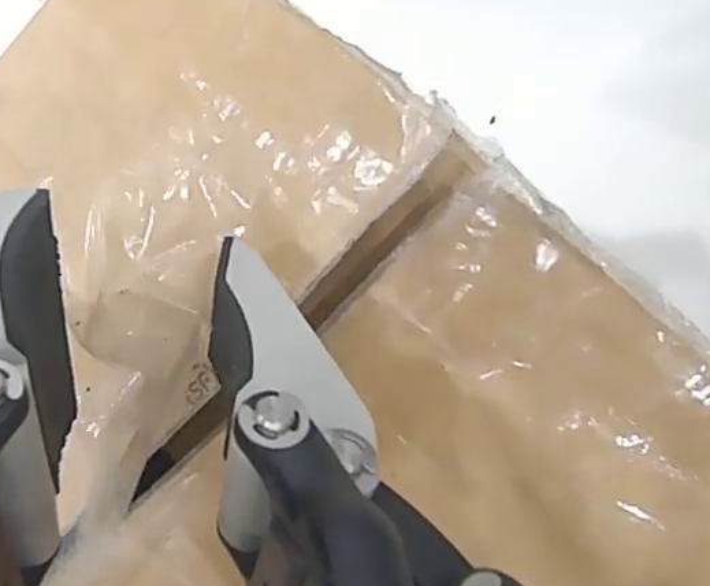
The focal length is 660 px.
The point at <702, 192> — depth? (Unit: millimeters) 309 mm.
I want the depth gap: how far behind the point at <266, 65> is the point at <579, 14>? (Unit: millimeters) 171 mm.
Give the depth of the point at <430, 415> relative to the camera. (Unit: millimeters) 146 mm.
